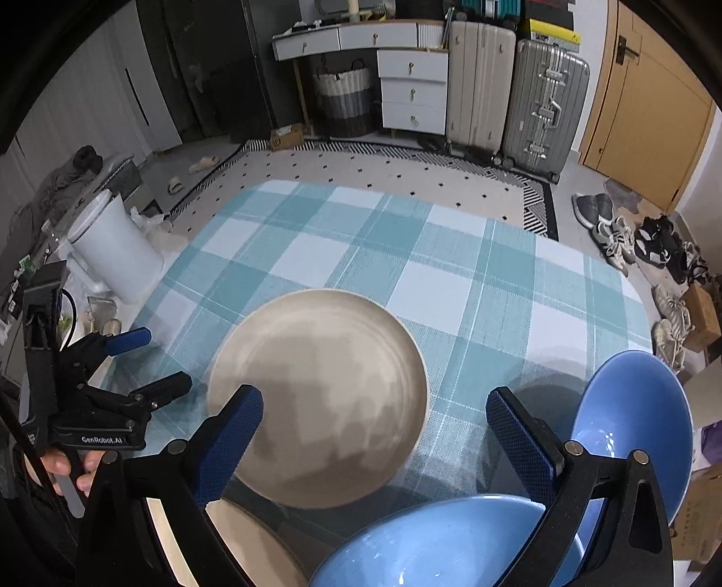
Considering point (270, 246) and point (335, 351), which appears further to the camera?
point (270, 246)

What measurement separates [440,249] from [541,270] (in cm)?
14.1

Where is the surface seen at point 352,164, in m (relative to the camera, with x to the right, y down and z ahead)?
(-0.121, -0.816, 1.386)

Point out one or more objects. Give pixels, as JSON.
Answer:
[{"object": "shoes", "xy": [627, 239]}]

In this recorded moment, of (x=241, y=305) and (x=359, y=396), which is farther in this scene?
(x=241, y=305)

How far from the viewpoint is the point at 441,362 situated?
26.5 centimetres

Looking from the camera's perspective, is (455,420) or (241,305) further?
(241,305)

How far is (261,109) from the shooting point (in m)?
1.523

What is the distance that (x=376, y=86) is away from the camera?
1373 millimetres

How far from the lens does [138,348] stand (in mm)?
298

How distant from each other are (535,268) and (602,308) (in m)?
0.116

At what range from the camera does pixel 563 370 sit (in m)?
0.245

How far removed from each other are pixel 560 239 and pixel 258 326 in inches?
50.67

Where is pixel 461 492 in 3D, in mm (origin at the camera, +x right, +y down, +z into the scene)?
(78, 161, 198)

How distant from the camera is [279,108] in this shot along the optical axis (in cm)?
152.1

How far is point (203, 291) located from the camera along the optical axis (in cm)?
34.0

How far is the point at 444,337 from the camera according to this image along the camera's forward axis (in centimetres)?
27.9

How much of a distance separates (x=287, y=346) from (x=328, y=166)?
1.401 m
